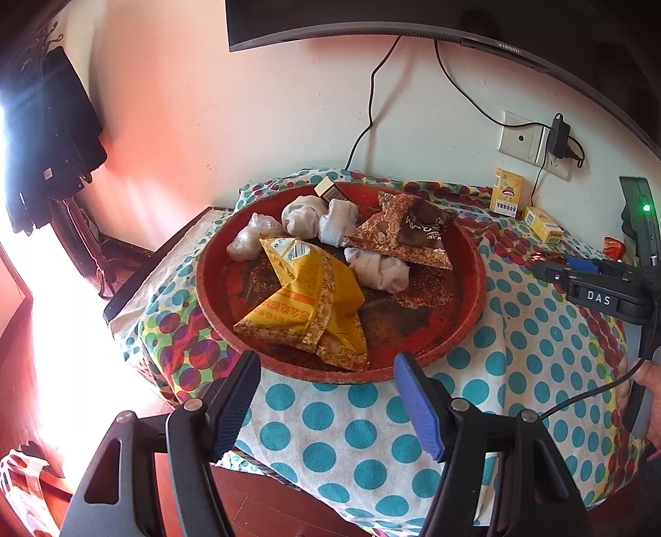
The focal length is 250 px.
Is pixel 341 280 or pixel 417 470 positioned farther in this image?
pixel 341 280

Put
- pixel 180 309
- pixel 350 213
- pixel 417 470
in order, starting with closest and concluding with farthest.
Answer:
pixel 417 470 → pixel 180 309 → pixel 350 213

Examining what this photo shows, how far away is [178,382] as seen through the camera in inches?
7.74

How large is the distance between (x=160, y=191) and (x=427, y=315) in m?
1.028

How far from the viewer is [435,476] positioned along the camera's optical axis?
13.7cm

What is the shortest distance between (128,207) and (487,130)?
59.32 inches

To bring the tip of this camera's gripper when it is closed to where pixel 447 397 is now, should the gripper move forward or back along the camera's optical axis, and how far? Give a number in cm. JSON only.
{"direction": "back", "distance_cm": 5.3}

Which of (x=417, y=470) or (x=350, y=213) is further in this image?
(x=350, y=213)

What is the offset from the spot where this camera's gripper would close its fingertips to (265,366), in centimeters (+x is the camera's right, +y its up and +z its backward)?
(-4.4, -2.3, -4.1)

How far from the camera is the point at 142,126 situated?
1.950 ft

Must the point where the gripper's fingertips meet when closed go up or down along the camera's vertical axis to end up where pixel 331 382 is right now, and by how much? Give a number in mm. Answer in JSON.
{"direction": "down", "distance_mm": 31}

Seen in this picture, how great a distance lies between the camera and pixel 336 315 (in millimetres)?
191

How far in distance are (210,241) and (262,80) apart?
42.1cm

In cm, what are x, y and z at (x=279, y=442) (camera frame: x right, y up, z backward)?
(-3.6, -12.0, -16.4)

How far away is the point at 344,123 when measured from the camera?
436mm

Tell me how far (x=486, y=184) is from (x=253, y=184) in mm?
531

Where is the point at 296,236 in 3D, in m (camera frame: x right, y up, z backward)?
(-0.037, 0.060, -0.307)

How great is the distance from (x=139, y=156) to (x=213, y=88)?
0.523 meters

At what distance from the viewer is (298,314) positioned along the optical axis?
0.183 m

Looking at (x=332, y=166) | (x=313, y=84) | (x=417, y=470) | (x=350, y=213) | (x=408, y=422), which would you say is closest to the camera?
(x=417, y=470)

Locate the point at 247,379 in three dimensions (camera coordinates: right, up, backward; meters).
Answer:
(-0.032, -0.038, -0.094)

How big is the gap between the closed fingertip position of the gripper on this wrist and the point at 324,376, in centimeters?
4.3

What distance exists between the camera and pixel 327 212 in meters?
0.316

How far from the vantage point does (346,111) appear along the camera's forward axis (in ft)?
1.366

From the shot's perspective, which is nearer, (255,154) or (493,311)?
(493,311)

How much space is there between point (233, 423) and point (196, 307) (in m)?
0.218

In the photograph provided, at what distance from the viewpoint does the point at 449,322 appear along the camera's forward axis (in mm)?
235
